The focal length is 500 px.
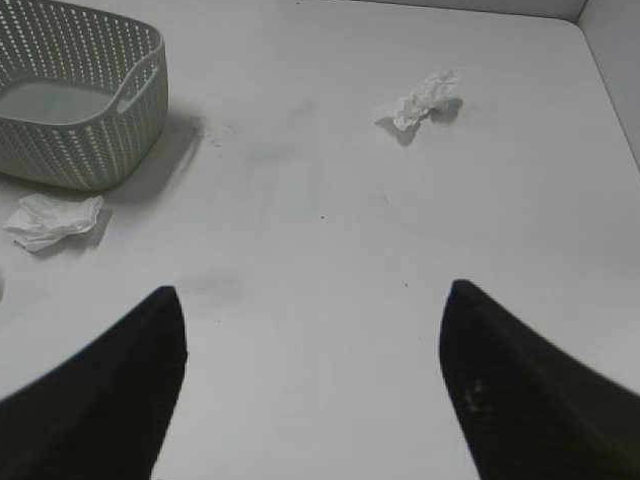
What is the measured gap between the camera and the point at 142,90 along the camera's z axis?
16.68 inches

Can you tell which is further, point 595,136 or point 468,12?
point 468,12

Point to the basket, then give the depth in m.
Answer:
(97, 159), 0.422 m

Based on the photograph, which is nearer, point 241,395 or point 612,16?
point 241,395

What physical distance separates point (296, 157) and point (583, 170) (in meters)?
0.272

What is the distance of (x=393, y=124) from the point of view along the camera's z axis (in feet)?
1.699

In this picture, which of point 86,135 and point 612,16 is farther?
point 612,16

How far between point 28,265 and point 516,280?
0.404 meters

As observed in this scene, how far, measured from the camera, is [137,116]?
1.412 feet

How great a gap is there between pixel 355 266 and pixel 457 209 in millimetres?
111

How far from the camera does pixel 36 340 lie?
0.388 metres

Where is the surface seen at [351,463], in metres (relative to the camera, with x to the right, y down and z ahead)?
(0.020, 0.142, 0.325)

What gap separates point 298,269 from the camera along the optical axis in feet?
1.353

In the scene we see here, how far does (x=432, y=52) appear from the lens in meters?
0.602

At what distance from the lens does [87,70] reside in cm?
53.9

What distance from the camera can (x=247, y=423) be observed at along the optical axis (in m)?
0.343

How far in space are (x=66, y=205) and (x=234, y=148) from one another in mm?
162

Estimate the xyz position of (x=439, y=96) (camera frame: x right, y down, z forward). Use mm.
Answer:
(122, -146, 503)
